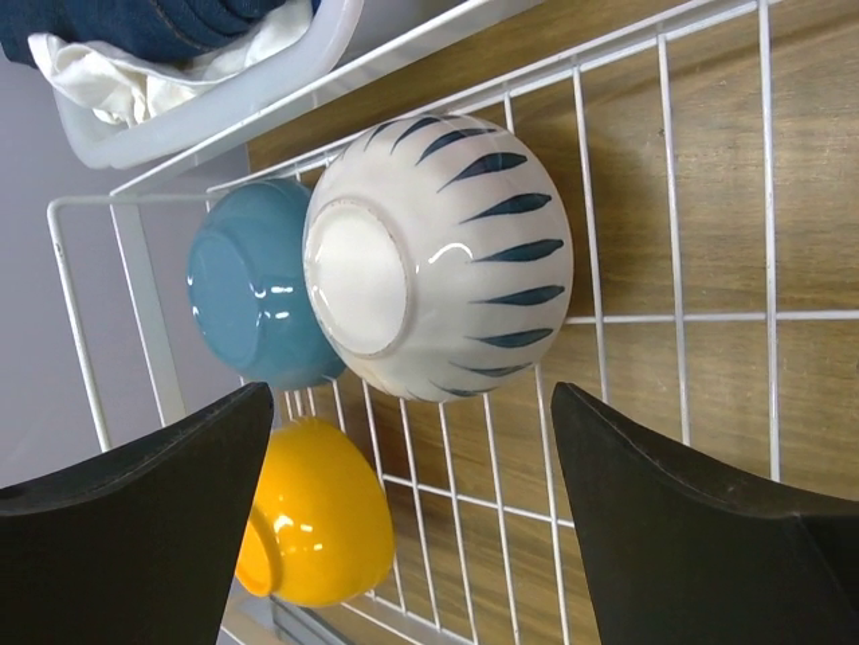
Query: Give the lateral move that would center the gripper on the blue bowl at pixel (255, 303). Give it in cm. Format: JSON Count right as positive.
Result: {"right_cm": -7.6}
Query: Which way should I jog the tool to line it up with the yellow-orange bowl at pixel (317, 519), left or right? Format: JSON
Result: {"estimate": "left"}
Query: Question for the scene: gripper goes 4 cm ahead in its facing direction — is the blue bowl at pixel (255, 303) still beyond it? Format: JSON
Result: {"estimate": true}
